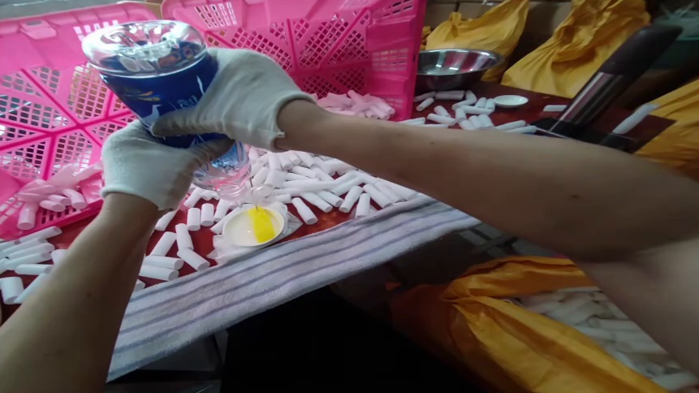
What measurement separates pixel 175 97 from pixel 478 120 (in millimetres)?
690

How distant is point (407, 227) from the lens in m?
0.403

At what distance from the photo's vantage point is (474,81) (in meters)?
0.854

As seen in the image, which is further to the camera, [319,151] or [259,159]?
[259,159]

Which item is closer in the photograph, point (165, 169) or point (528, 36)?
point (165, 169)

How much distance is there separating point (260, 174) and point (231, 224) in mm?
151

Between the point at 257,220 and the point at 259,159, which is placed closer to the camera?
the point at 257,220

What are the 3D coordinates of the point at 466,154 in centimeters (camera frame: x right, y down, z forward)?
(6.7, -3.2, 17.0)

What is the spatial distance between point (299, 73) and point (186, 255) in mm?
664

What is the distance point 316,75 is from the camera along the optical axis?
71.4 cm

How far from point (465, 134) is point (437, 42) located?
5.533 feet

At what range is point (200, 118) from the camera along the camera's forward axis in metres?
0.173

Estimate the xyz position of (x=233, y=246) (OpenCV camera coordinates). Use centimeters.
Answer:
(-17.7, 10.2, 35.9)

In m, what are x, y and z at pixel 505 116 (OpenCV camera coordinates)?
(0.385, -0.267, 0.762)

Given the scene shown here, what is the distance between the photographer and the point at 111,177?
0.168 m

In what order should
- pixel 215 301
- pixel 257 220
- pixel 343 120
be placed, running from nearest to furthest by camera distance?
1. pixel 343 120
2. pixel 215 301
3. pixel 257 220

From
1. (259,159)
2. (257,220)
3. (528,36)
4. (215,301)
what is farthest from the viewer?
(528,36)

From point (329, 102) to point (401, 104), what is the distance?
190mm

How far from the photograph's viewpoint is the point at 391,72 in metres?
0.683

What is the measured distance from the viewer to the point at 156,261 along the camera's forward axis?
32.9 centimetres

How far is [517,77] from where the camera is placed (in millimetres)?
1361

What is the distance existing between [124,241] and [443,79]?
945mm

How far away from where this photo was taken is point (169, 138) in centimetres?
19.9
